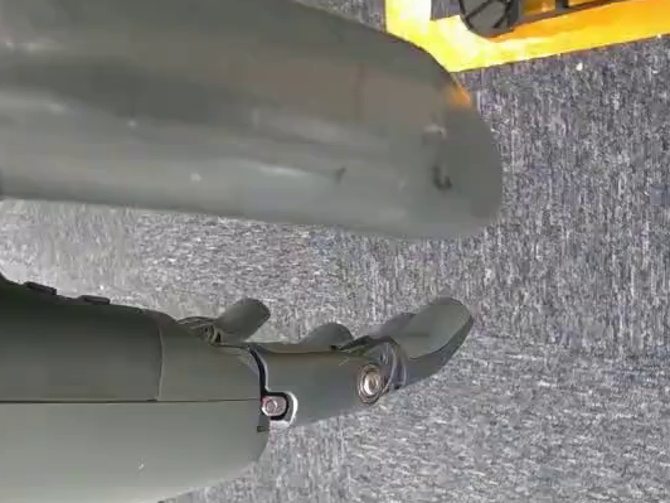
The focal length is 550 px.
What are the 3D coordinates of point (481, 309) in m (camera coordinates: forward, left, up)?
(0.708, -0.189, -0.075)

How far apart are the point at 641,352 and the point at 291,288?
1.672 feet

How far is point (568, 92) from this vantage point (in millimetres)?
605

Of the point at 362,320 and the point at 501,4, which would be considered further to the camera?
the point at 362,320

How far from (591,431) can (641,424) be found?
57mm

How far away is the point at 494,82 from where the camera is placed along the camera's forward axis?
653 mm

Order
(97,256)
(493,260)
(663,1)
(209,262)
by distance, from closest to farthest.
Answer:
(663,1)
(493,260)
(209,262)
(97,256)

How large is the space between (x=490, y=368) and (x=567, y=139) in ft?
0.987

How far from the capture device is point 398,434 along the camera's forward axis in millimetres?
822

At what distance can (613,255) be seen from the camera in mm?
602

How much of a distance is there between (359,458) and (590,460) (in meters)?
0.359

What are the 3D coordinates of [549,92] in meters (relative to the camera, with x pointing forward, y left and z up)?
(0.617, -0.239, 0.176)

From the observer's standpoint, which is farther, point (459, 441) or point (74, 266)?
point (74, 266)

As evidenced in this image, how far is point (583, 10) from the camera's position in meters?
0.562

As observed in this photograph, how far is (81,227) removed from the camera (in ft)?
4.167

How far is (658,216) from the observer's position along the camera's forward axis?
57.0cm

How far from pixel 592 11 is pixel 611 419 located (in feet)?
1.475

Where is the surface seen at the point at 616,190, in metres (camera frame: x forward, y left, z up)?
(0.590, -0.300, 0.064)

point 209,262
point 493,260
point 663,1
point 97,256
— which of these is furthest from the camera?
point 97,256

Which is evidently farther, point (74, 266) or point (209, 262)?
point (74, 266)

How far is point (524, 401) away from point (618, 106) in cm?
36.5

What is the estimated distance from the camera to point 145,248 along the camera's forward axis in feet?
3.680

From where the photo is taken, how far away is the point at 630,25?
1.835 ft
